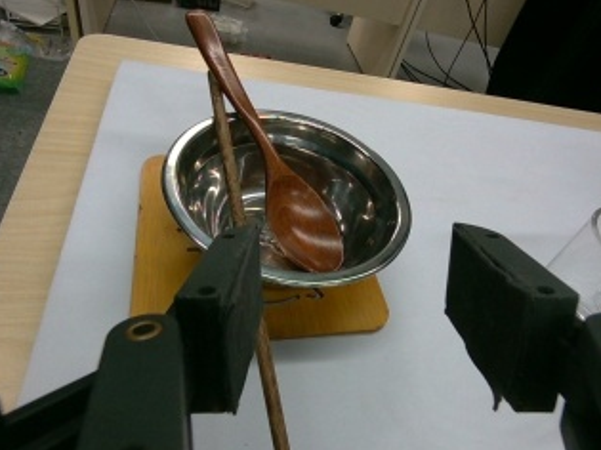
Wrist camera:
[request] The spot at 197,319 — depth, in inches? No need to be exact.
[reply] 3 in.
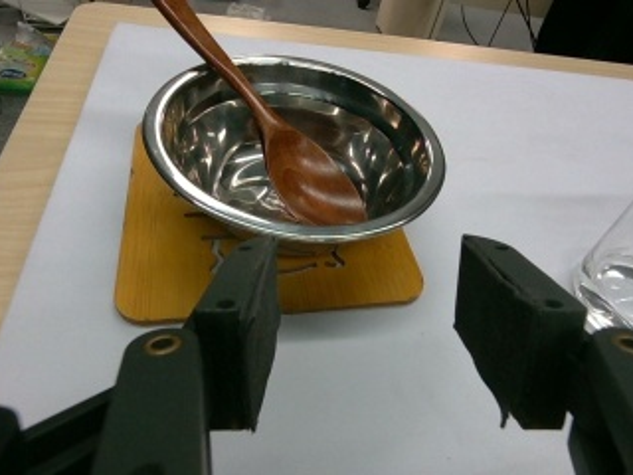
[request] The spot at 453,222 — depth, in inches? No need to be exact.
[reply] 10 in.
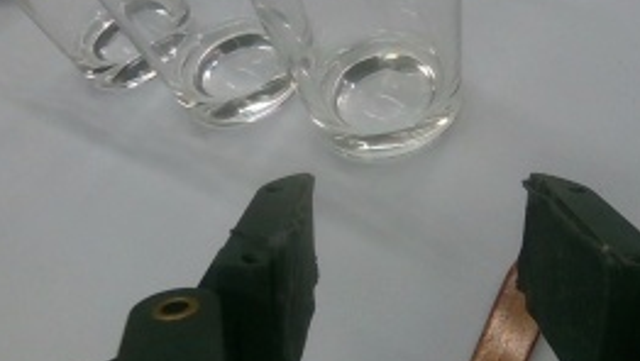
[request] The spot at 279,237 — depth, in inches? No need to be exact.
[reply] 3 in.
